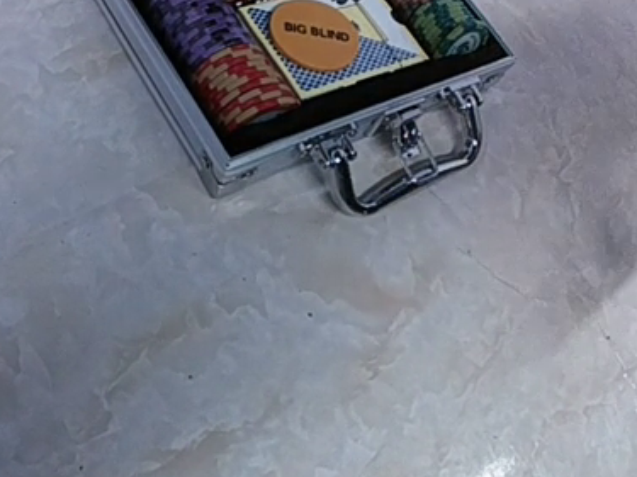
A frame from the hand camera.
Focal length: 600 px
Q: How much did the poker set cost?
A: I can't tell what the poker set cost from a photo.
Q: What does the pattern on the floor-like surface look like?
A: It has a marble-like pattern of pale grey with cloudy, irregular veins and some brownish patches.
Q: Quick one: the case handle at [405, 157] or the chip rows at [184, 4], which is farther out from the camera?
A: case handle
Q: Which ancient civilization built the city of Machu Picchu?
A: The Inca civilization built Machu Picchu in the 15th century.
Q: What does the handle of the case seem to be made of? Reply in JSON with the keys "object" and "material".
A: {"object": "case handle", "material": "shiny metal or chrome-plated material"}
